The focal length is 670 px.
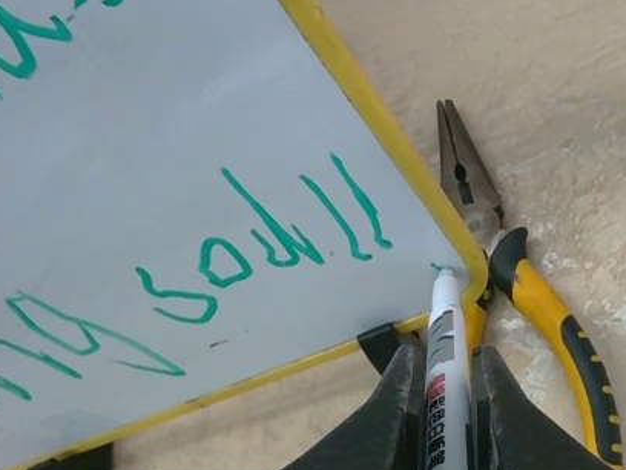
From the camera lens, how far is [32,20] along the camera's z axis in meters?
0.16

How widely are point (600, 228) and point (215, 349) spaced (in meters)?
0.14

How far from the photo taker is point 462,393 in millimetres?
125

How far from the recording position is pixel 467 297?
216mm

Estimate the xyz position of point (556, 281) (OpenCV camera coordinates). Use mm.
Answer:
(87, 16, 229)

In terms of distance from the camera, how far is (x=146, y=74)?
167 millimetres

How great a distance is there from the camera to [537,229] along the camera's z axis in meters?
0.24

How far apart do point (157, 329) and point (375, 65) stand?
151 millimetres

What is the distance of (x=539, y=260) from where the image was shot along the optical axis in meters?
0.23

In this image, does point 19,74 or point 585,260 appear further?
point 585,260

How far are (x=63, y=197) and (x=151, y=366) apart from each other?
0.08 metres

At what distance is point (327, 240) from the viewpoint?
0.654ft

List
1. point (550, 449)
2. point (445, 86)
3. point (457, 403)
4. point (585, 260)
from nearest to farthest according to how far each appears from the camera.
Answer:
point (550, 449), point (457, 403), point (585, 260), point (445, 86)

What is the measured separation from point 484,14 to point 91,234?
0.18 m

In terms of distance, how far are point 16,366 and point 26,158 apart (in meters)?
0.10

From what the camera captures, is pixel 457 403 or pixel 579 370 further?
pixel 579 370

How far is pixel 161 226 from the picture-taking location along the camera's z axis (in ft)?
0.66

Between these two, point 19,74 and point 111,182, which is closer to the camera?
point 19,74

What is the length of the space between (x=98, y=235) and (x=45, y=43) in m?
0.06

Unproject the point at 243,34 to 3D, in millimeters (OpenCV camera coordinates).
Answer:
(-14, -44, 158)

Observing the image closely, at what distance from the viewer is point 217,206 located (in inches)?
7.68

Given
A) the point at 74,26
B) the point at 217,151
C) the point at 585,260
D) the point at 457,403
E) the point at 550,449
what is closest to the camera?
the point at 550,449

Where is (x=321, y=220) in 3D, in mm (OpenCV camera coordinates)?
(3, -4, 194)
